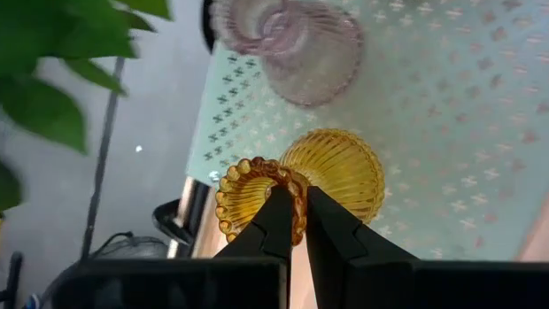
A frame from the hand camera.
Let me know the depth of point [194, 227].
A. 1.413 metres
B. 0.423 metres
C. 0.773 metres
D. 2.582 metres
B.
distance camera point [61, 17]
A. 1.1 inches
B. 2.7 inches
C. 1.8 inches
B.
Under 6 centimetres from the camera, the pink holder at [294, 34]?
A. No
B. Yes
A.
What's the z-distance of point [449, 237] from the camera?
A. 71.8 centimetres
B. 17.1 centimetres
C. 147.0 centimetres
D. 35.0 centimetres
B.
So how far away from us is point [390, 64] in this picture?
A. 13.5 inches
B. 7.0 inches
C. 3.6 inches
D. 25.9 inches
B.
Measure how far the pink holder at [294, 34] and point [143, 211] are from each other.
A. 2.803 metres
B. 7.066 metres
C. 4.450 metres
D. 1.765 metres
D.
